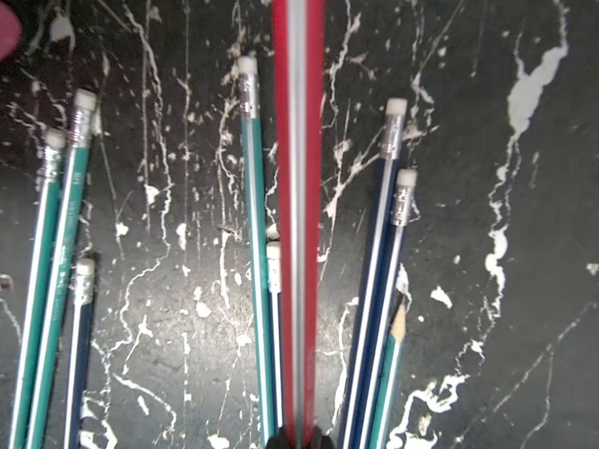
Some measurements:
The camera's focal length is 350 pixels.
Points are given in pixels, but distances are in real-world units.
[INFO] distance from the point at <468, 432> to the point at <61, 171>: 8.5 in.
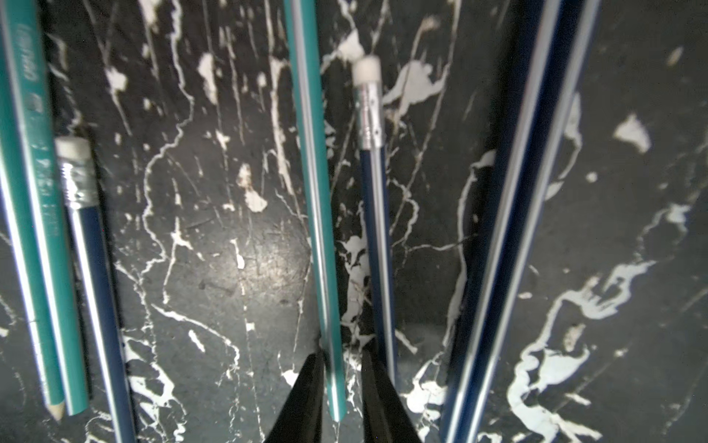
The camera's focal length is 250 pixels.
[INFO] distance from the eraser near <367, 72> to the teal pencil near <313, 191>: 1.3 in.
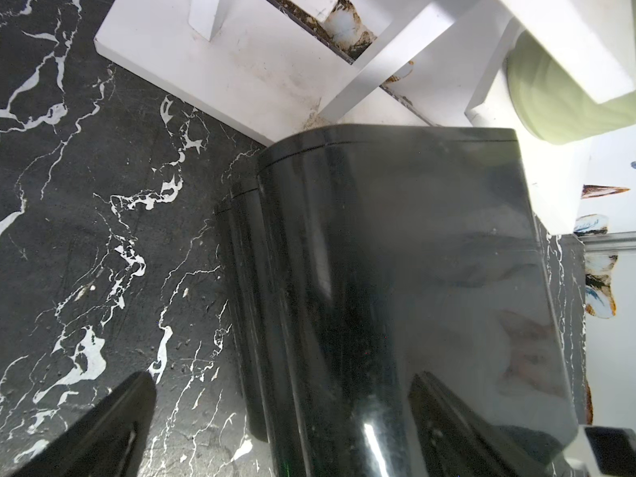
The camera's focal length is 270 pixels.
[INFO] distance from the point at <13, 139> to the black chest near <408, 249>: 11.8 in.
